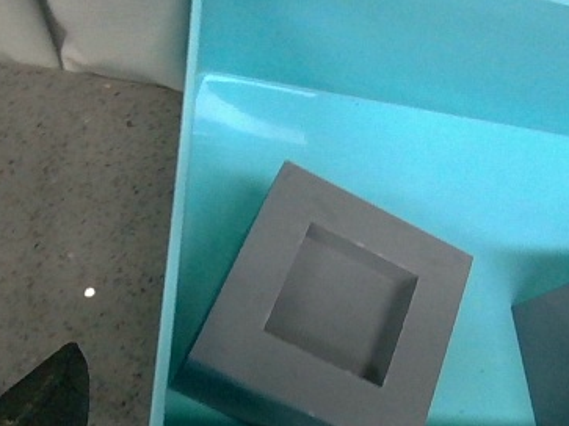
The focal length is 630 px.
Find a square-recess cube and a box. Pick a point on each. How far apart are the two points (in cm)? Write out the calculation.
Square-recess cube: at (320, 348), depth ≈ 23.6 cm
Box: at (563, 137), depth ≈ 41.3 cm
Offset in the image plane ≈ 20.5 cm
Depth offset = 41.3 - 23.6 = 17.7 cm
Total distance = √(offset in the image plane² + depth offset²) = √(20.5² + 17.7²) = 27.1 cm
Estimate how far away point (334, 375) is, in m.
0.228
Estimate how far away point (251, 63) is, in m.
0.345
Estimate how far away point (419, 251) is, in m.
0.257
